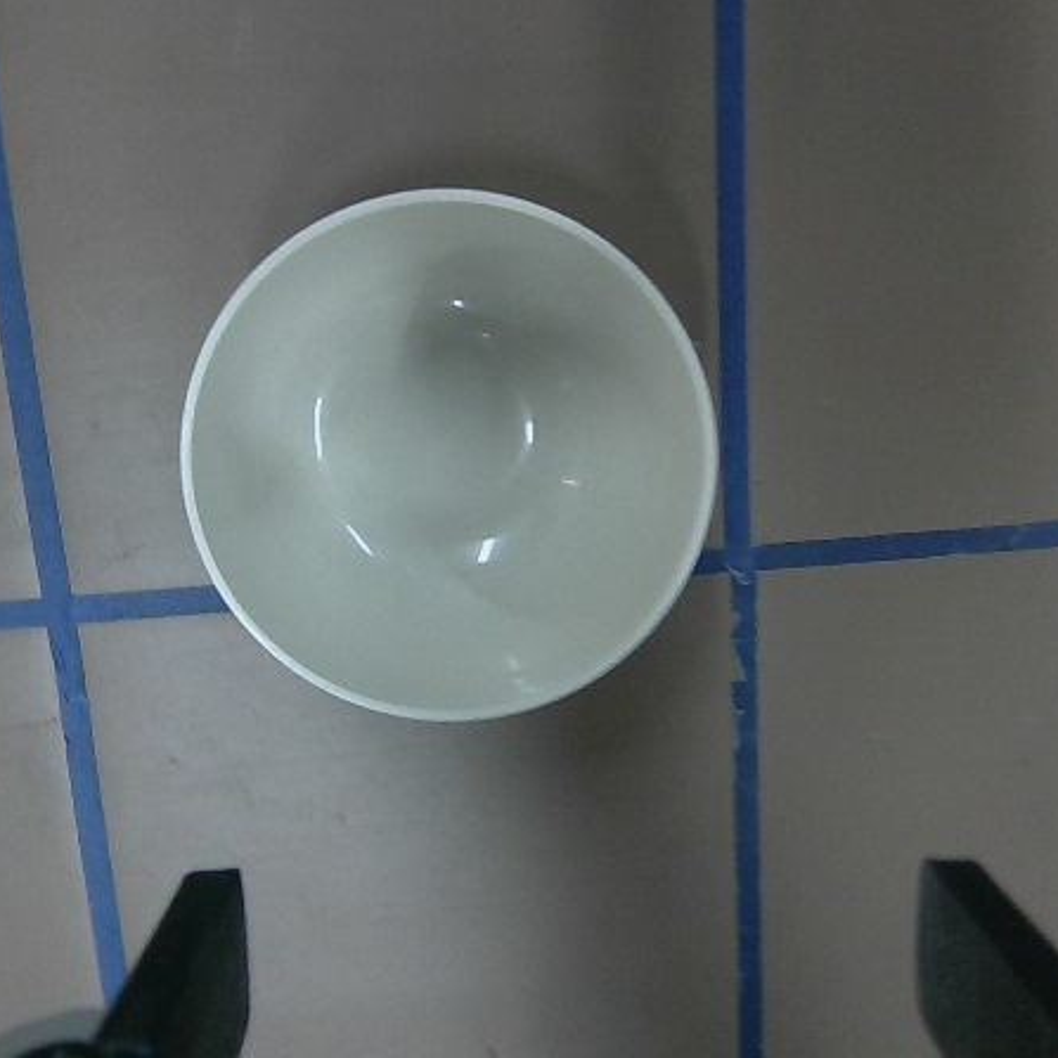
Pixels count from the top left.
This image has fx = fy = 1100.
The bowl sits 304 millimetres from the camera.
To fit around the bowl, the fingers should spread 137 millimetres.
